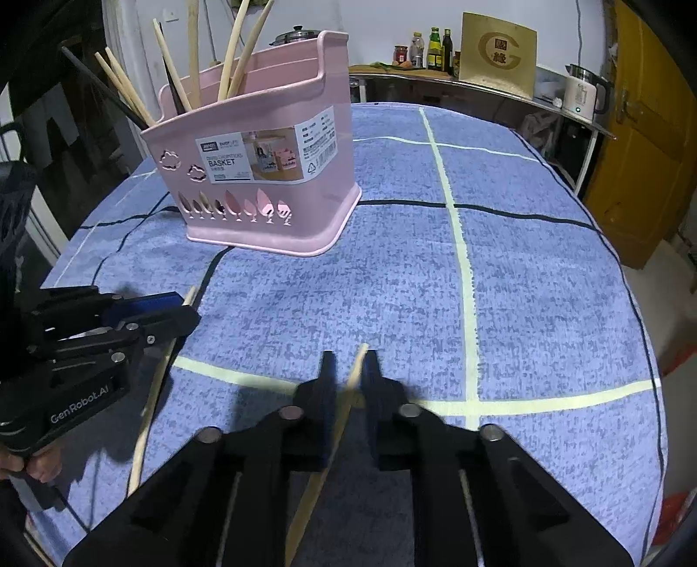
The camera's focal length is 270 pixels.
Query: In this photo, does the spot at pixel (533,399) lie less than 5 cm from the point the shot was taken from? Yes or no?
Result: No
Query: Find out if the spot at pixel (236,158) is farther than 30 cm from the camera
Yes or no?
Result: No
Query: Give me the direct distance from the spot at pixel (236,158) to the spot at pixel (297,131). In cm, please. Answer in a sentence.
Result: Measured in 3D, the distance from the spot at pixel (236,158) to the spot at pixel (297,131) is 4.3 cm.
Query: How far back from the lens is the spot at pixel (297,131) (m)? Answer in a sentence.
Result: The camera is separated from the spot at pixel (297,131) by 0.116 m.
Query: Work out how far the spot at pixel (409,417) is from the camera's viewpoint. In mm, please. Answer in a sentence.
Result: In camera coordinates, the spot at pixel (409,417) has a depth of 76 mm.
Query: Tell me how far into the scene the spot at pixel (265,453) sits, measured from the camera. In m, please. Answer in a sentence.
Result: Seen from the camera, the spot at pixel (265,453) lies at a depth of 0.059 m.
